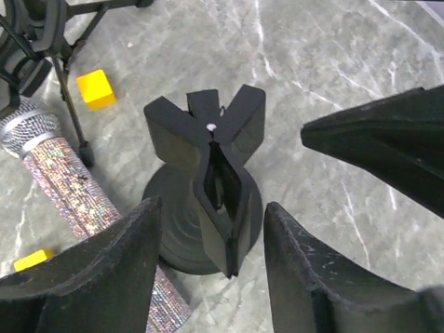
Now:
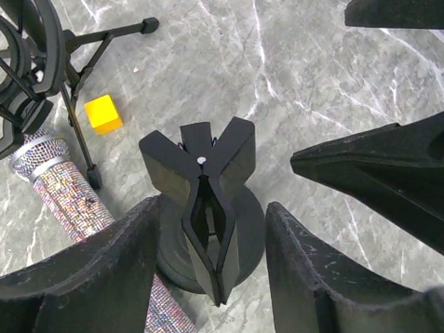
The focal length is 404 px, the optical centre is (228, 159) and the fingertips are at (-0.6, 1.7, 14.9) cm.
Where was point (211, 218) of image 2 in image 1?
[220, 189]
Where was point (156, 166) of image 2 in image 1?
[162, 132]
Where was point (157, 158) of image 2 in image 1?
[164, 124]
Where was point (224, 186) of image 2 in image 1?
[236, 154]
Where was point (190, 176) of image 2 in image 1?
[200, 142]
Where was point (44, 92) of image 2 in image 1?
[43, 51]
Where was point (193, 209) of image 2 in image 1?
[206, 175]
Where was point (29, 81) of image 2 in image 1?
[25, 40]
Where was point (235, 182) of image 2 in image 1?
[244, 153]
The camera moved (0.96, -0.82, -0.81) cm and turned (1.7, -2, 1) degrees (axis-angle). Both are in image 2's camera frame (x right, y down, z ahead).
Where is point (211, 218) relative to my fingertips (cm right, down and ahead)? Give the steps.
In image 1: (220, 189)
Lens distortion: small
With the camera's turn undone = (220, 189) rotated by (-1.7, 2, -1) degrees = (235, 201)
Parallax in x = 235 - 211 = 24 px
Pixels from centre = 235 - 228 = 7 px
Depth = (focal length × move right - pixels from centre × move ahead) / parallax = (404 × 0.96 - 7 × (-0.81)) / 24 = (387.84 - (-5.67)) / 24 = 393.51 / 24 = 16.4 cm
Right of the camera = (x - centre x) × depth / focal length = (211 - 228) × 16.4 / 404 = -0.7 cm
Down from the camera = (y - centre y) × depth / focal length = (218 - 159) × 16.4 / 404 = 2.4 cm
From the fingertips = (right, down, depth) - fingertips = (-0.7, 2.4, 16.4) - (-0.6, 1.7, 14.9) = (-0.1, 0.7, 1.5) cm
Is that point where the fingertips would close? maybe
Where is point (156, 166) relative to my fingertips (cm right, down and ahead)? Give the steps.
In image 1: (162, 132)
Lens distortion: small
With the camera's turn undone = (162, 132) rotated by (-1.7, 2, -1) degrees = (176, 145)
Parallax in y = 145 - 166 = -21 px
Pixels from centre = 145 - 159 = -14 px
Depth = (focal length × move down - pixels from centre × move ahead) / parallax = (404 × (-0.82) - (-14) × (-0.81)) / (-21) = (-331.28 - 11.34) / (-21) = -342.62 / (-21) = 16.3 cm
Right of the camera = (x - centre x) × depth / focal length = (156 - 228) × 16.3 / 404 = -2.9 cm
Down from the camera = (y - centre y) × depth / focal length = (166 - 159) × 16.3 / 404 = 0.3 cm
From the fingertips = (right, down, depth) - fingertips = (-2.9, 0.3, 16.3) - (-0.6, 1.7, 14.9) = (-2.3, -1.4, 1.4) cm
Is that point where the fingertips would close? no
